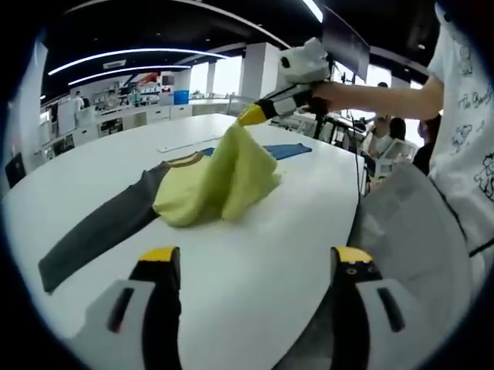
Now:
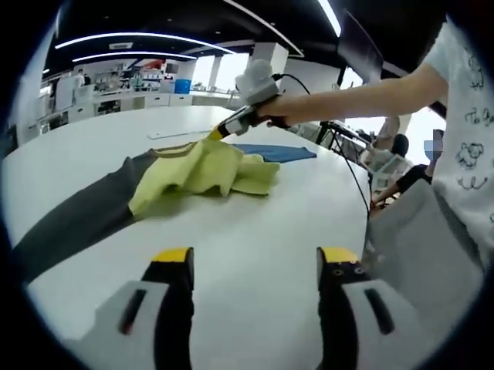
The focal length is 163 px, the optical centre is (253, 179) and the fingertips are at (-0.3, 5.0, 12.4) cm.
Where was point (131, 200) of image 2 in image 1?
[151, 208]
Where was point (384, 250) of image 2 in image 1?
[373, 233]
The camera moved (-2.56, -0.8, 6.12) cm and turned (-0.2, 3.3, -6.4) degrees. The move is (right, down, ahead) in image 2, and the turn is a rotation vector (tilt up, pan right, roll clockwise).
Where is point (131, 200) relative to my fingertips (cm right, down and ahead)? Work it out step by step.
Match in image 1: (151, 208)
Lens distortion: too large to triangulate
Depth ≈ 19.1 cm
Right of the camera ≈ -18.1 cm
Down from the camera ≈ 3.0 cm
Offset = (right, down, depth) − fingertips = (-18.1, 3.0, 19.1) − (-0.3, 5.0, 12.4) = (-17.8, -2.0, 6.7) cm
Is that point where the fingertips would close? no
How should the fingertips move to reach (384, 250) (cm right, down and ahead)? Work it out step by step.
Match in image 1: (373, 233)
Lens distortion: too large to triangulate
Depth ≈ 19.7 cm
Right of the camera ≈ 23.1 cm
Down from the camera ≈ 12.4 cm
Offset = (right, down, depth) − fingertips = (23.1, 12.4, 19.7) − (-0.3, 5.0, 12.4) = (23.4, 7.4, 7.3) cm
Is that point where the fingertips would close? no
